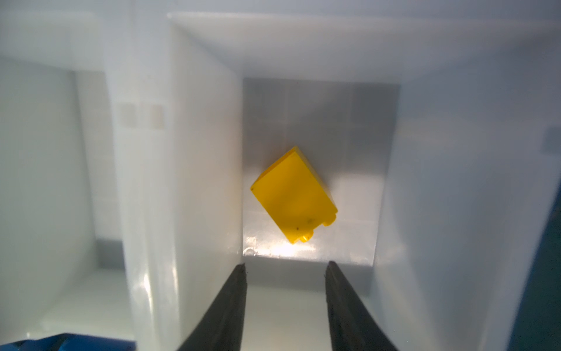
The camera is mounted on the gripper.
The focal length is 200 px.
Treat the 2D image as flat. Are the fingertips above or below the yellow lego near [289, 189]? In the 2D image, the fingertips are below the yellow lego near [289, 189].
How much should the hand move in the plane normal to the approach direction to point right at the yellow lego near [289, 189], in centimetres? It's 0.6 cm right and 2.8 cm up in the gripper's frame.
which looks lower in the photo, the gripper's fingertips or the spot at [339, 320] The spot at [339, 320] is lower in the photo.
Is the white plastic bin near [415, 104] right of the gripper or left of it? Looks like right.
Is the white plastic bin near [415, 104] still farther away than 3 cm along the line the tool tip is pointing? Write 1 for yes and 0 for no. 1
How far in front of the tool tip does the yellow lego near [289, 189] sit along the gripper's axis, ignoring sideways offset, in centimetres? Looks like 2.9 cm.
